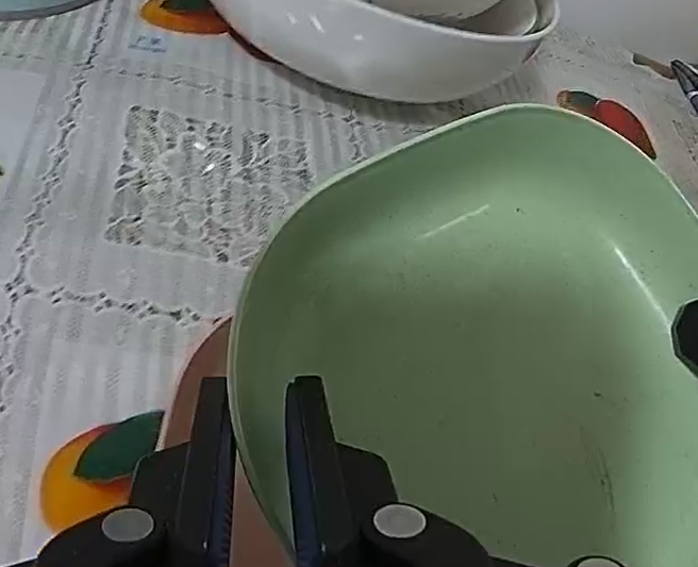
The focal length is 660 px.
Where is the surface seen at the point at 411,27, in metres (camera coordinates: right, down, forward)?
(0.025, -0.096, 0.233)

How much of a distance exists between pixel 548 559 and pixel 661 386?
0.06 meters

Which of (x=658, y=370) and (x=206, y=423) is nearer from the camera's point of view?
(x=206, y=423)

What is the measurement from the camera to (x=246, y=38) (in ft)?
0.90

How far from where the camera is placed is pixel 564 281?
6.69 inches

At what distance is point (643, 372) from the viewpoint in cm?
16.9

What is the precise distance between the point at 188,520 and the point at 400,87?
0.743 feet

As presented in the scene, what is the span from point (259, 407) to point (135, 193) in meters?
0.14

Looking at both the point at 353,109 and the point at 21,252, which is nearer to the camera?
the point at 21,252

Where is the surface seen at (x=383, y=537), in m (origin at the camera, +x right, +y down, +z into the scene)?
(0.005, 0.032, 0.078)

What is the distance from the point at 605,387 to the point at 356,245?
80 mm

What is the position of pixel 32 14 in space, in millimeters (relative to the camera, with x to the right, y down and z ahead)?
(-147, -126, 263)

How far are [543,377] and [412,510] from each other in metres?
0.09

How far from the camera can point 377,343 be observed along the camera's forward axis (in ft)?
0.48

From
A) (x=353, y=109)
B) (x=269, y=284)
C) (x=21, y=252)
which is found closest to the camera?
(x=269, y=284)

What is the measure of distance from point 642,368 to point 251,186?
0.511 feet

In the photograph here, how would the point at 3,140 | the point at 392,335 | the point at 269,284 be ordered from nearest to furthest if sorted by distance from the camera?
1. the point at 269,284
2. the point at 392,335
3. the point at 3,140

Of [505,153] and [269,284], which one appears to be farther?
[505,153]

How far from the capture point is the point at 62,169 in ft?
0.72

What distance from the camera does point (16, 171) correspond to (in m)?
0.21

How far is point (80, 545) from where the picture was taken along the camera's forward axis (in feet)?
0.23

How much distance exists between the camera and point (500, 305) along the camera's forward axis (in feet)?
0.53

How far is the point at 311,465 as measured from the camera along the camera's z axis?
93 mm
